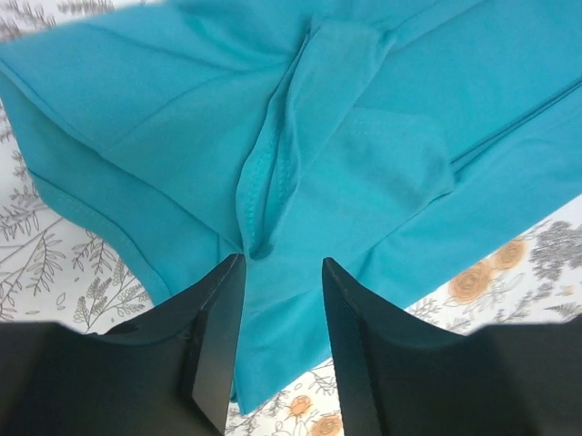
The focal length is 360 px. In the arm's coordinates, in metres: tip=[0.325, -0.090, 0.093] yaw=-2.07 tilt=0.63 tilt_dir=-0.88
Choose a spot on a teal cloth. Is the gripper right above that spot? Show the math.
Teal cloth: pixel (388, 138)
Spot straight below the gripper: (251, 218)
Error right in the picture: about 0.089 m
Error up in the picture: about 0.045 m
Picture right, in the arm's axes = (cos(yaw), sin(yaw)) = (cos(-2.07), sin(-2.07)) = (-0.479, -0.878)
Picture up, in the arm's axes = (-sin(yaw), cos(yaw)) = (0.878, -0.479)
Move = error right * picture right + error up * picture up = 0.089 * (-0.479, -0.878) + 0.045 * (0.878, -0.479) = (-0.003, -0.100) m
New position = tip + move = (0.325, -0.090) + (-0.003, -0.100) = (0.322, -0.190) m
Length of the move = sqrt((-0.003)^2 + (-0.100)^2) = 0.100 m
Lined up (within 0.02 m)? 0.100 >= 0.02, so no
